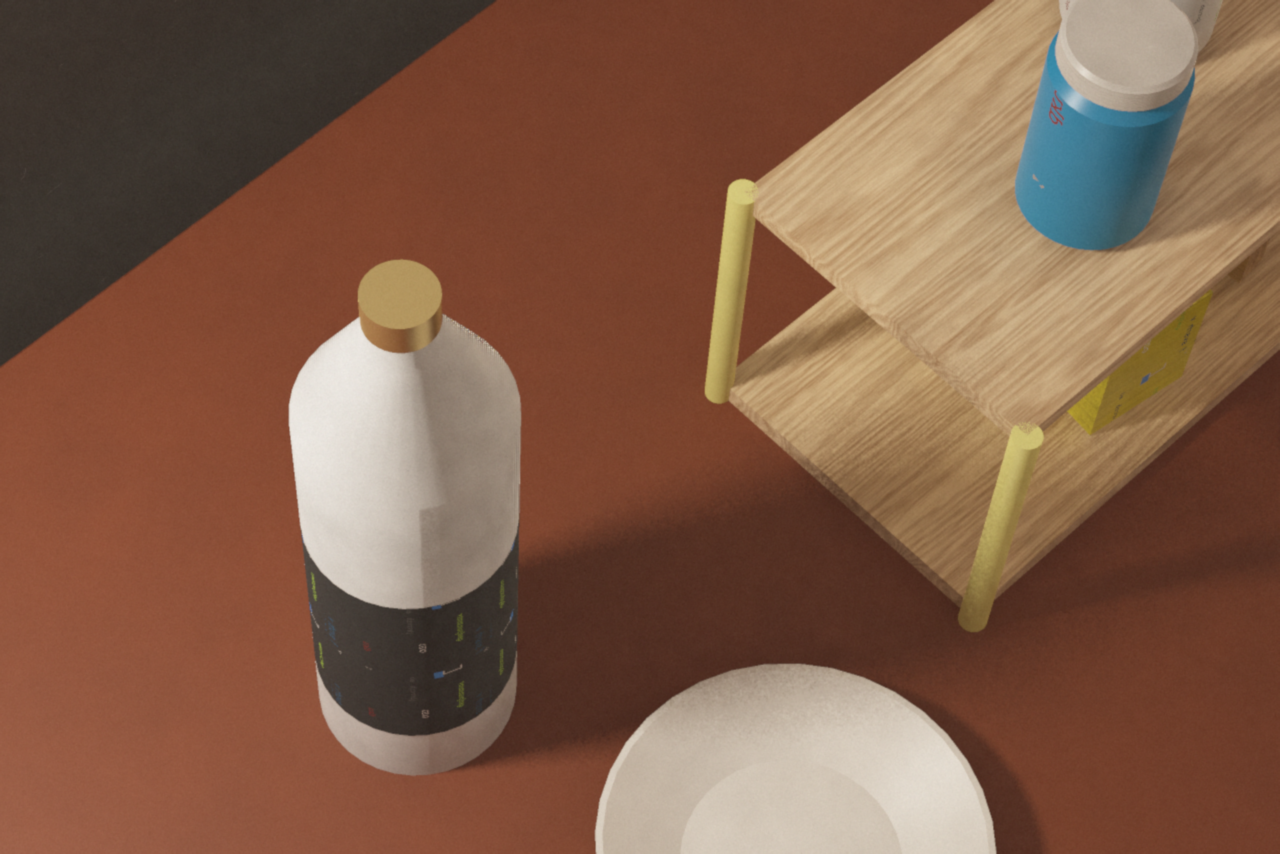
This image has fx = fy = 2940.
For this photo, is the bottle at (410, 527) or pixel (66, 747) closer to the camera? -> the bottle at (410, 527)
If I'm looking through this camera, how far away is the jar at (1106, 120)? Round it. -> about 4 ft
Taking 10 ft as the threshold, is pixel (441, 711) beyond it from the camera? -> no
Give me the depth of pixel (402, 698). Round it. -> about 4 ft
